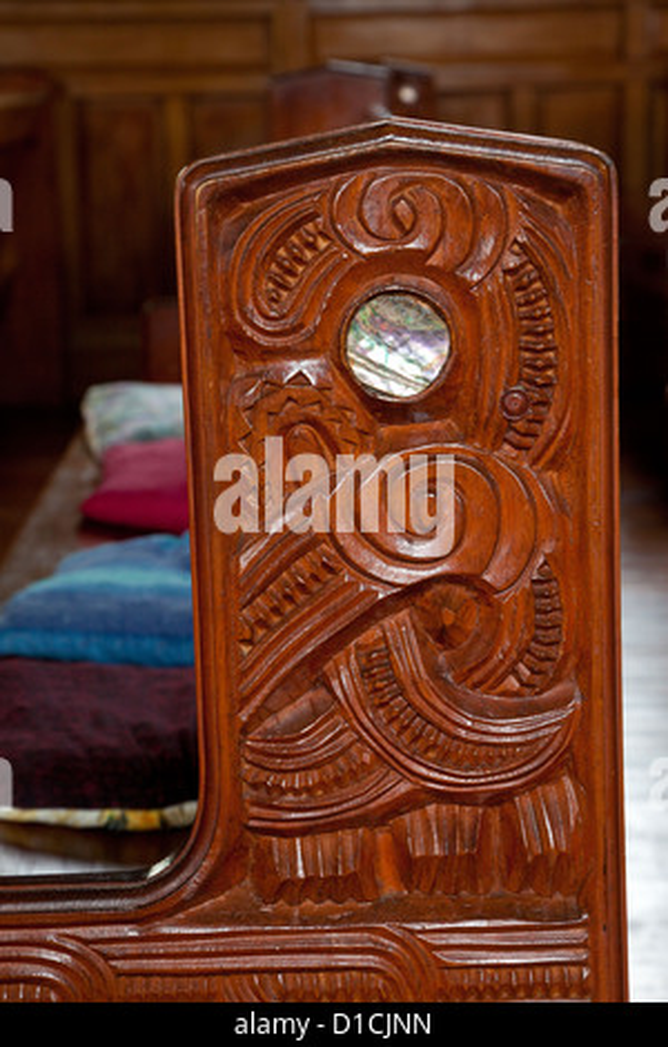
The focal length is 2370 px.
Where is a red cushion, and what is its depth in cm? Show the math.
Position in the image: (143, 486)
Edges: (85, 515), (183, 466)
Size in pixels = sqrt((183 - 85)**2 + (515 - 466)**2) = 110 px
Physical size ~ 18.9 cm
Distance from the camera = focal length * physical size / size in pixels = 2370 * 18.9 / 110 = 407.2 cm
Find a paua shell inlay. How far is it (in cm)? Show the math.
Position in the image: (397, 346)
Edges: (388, 397), (406, 292)
Size in pixels = sqrt((406 - 388)**2 + (397 - 292)**2) = 107 px
Physical size ~ 8.4 cm
Distance from the camera = focal length * physical size / size in pixels = 2370 * 8.4 / 107 = 186.1 cm
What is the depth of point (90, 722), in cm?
283.6
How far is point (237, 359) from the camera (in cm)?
189.2
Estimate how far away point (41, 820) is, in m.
2.659
